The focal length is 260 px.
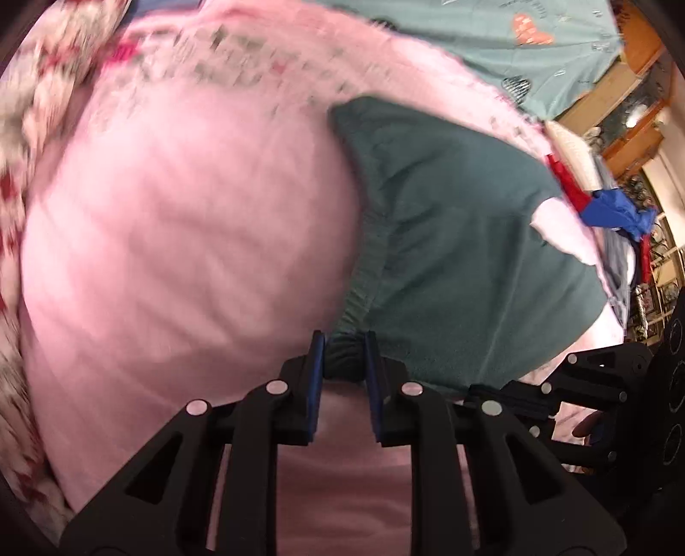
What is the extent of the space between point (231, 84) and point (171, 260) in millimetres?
173

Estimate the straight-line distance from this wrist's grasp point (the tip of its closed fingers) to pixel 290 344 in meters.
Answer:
0.027

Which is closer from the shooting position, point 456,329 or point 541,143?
point 456,329

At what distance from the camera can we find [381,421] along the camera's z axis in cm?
6.7

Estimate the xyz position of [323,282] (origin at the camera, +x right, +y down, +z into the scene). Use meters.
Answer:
(-0.010, 0.005, 0.151)

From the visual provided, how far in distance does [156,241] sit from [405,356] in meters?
0.157

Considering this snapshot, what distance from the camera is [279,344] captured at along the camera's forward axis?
12.9 centimetres

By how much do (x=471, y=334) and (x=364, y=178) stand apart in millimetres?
139

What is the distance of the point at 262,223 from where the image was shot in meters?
0.149

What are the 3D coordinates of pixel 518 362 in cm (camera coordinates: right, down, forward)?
(16.0, 8.2, 19.1)

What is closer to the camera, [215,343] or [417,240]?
[215,343]

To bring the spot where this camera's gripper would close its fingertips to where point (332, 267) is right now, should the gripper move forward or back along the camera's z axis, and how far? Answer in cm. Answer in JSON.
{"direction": "forward", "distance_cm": 2.7}

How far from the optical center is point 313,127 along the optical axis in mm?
195

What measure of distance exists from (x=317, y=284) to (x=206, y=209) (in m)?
0.079

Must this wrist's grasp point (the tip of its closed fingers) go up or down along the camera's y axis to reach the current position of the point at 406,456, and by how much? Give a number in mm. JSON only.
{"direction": "down", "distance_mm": 75}

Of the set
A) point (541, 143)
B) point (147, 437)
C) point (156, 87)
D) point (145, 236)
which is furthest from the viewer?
point (541, 143)

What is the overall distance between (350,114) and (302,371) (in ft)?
0.712

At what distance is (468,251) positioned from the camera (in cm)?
20.2

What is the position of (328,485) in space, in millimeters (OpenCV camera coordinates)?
(-7, 112, 105)

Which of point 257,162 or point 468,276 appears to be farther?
point 468,276

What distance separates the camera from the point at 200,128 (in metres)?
0.153

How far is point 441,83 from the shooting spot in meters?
0.363

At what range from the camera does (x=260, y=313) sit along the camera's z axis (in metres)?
0.130

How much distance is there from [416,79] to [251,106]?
0.292 meters

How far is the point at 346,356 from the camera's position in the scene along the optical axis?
0.128 meters

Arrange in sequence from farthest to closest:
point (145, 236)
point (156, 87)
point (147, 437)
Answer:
1. point (156, 87)
2. point (145, 236)
3. point (147, 437)

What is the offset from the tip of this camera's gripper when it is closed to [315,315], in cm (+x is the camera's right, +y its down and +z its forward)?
(-1.4, -1.1, 1.2)
